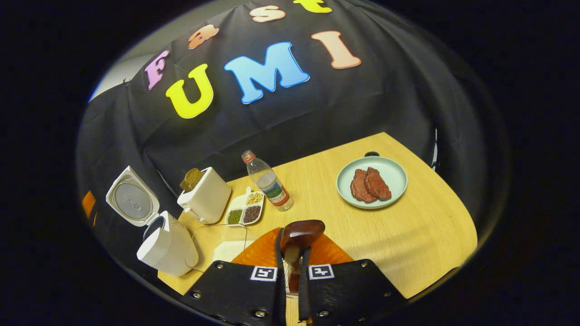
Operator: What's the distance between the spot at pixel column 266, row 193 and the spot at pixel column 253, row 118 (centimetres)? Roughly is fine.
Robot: The distance is about 44 cm.
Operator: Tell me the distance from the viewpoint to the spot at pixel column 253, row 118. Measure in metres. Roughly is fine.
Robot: 0.64 m from the camera.
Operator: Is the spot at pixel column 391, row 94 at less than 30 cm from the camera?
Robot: Nope
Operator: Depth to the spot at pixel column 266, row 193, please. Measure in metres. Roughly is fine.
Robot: About 0.38 m.
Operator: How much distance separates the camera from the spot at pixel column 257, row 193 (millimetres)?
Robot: 536 mm, roughly.
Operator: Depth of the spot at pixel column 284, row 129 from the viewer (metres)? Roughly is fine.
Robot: Depth: 0.66 m.
